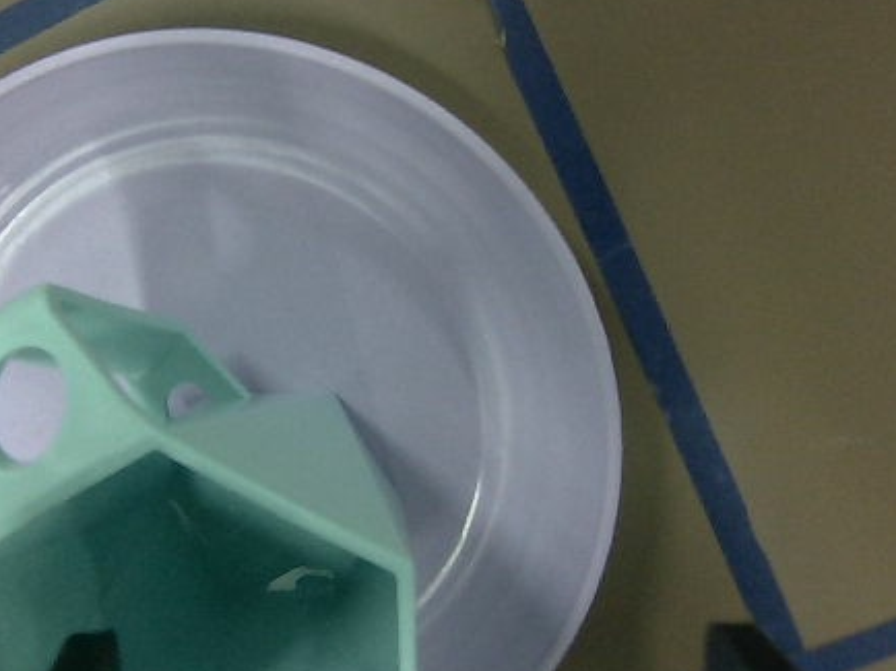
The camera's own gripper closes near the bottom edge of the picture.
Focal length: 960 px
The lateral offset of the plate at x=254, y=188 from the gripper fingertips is 1.3 inches to the left.
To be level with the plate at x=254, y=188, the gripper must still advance 3.7 inches.
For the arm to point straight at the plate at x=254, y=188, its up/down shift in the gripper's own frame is 3.0 inches up.
